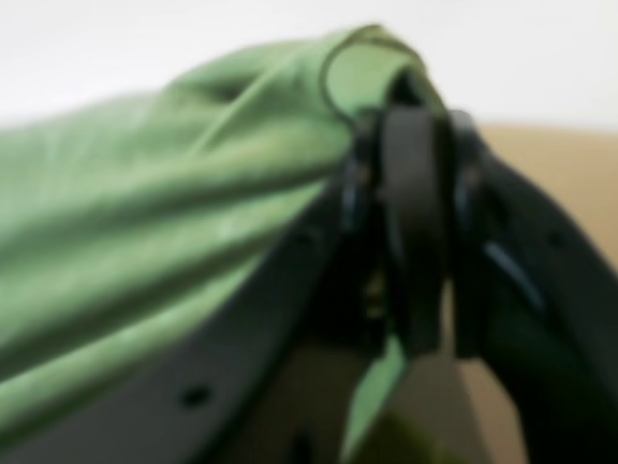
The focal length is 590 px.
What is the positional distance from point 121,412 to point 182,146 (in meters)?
0.124

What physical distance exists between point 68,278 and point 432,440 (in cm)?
11.1

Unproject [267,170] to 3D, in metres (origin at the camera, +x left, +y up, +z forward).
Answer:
(0.010, 0.017, 0.164)

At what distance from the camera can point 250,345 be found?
70mm

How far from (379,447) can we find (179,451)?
112 mm

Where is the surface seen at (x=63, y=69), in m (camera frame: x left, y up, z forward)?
(0.082, 0.057, 0.221)

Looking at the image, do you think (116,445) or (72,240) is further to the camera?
(72,240)

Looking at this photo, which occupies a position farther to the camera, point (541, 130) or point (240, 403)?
point (541, 130)

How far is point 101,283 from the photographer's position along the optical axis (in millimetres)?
179

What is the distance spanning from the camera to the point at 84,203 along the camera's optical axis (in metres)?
0.183

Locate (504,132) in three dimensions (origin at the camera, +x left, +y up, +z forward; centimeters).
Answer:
(-5.8, 3.0, 16.7)

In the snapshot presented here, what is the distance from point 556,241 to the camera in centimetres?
7.7

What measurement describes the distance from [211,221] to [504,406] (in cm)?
9.4

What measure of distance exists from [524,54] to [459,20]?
23 millimetres

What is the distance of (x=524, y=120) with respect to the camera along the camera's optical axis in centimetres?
16.5

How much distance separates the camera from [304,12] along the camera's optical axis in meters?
0.194

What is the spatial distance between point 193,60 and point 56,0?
2.35 inches

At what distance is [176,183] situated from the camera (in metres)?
0.173

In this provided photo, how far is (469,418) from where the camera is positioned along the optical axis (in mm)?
154

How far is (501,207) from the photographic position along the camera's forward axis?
8.6 centimetres
